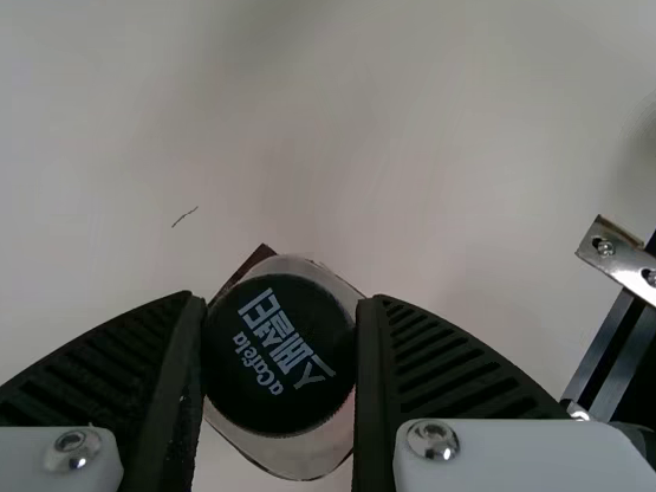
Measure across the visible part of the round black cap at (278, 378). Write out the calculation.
True size ≈ 3.9 cm
Endpoints: (278, 274), (278, 435)
Apparent size = 435 − 274 = 161 px
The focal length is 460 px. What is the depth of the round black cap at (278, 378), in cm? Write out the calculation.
Depth = focal length × true size ÷ apparent size = 460 × 3.9 ÷ 161 = 11.1 cm
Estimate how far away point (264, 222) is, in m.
0.325
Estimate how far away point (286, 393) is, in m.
0.112
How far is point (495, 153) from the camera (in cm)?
34.6
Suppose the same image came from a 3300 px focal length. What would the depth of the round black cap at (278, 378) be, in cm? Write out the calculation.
Depth = focal length × true size ÷ apparent size = 3300 × 3.9 ÷ 161 = 79.9 cm
